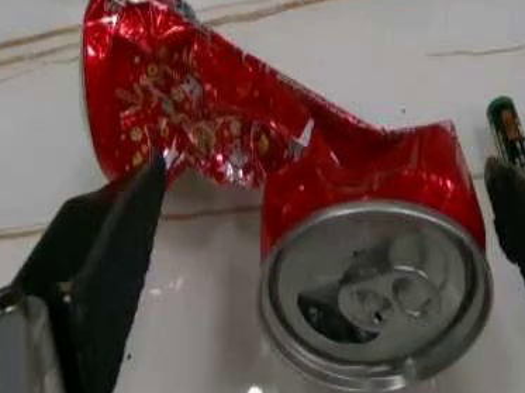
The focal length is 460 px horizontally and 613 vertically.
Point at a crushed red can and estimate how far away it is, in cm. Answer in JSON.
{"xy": [373, 226], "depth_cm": 10.1}
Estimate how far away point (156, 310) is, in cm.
14.5
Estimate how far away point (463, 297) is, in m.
0.109
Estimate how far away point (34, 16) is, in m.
0.231
